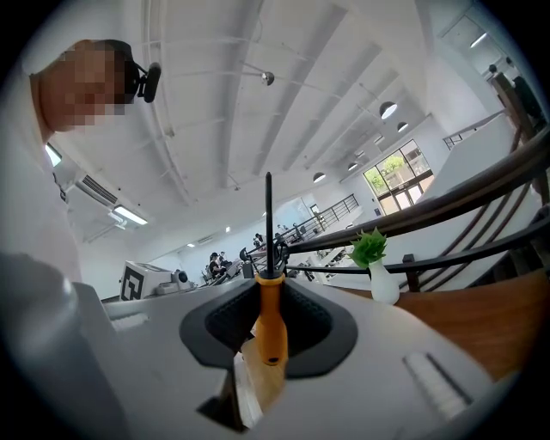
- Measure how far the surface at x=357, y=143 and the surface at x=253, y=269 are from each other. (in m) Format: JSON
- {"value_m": 6.81}
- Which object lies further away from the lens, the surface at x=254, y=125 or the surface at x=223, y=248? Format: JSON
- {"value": "surface at x=223, y=248"}
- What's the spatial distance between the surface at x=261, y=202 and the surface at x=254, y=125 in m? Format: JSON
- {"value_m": 2.77}
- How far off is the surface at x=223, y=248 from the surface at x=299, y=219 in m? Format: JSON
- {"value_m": 3.55}
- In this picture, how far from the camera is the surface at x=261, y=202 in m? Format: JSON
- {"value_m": 5.08}
